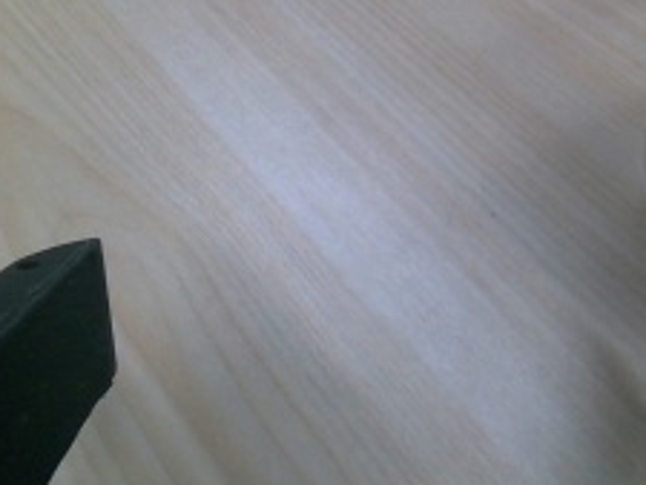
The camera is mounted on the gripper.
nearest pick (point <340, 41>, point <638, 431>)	Point <638, 431>
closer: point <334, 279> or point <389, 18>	Point <334, 279>
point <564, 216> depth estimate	126 mm
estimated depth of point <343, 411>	113 mm
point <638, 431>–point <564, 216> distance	43 mm
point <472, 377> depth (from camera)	114 mm
